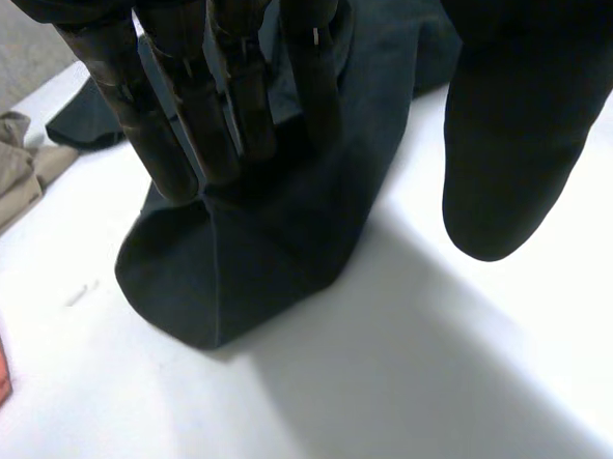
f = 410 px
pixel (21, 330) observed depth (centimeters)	26.4
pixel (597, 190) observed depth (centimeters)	21.2
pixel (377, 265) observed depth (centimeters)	21.6
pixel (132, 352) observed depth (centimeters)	23.0
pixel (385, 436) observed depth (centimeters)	17.1
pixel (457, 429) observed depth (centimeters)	16.5
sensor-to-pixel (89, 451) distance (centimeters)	20.4
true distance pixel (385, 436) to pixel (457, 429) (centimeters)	3.0
